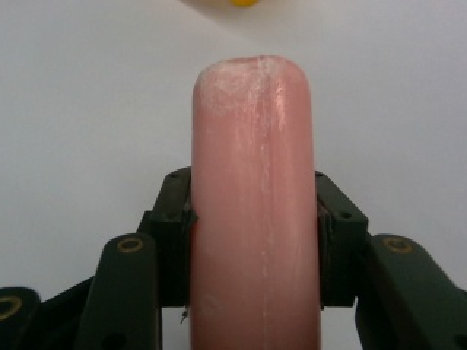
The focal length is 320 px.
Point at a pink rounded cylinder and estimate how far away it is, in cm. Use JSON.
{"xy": [254, 298], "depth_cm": 7.0}
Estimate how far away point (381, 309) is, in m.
0.06
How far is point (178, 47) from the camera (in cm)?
23.2
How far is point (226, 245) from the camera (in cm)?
7.3
